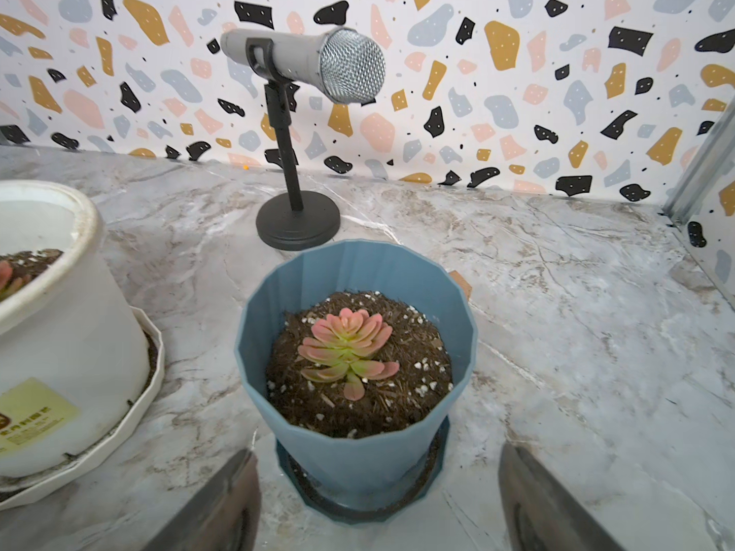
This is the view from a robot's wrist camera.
Operator: Distance the end effector must still advance to come level with the succulent located at [349, 353], in mm? Answer in a sentence.
Robot: It's 111 mm.
Operator: Relative to my gripper, is the succulent located at [349, 353] on the left or the right? Answer in a sentence.
Robot: That's left.
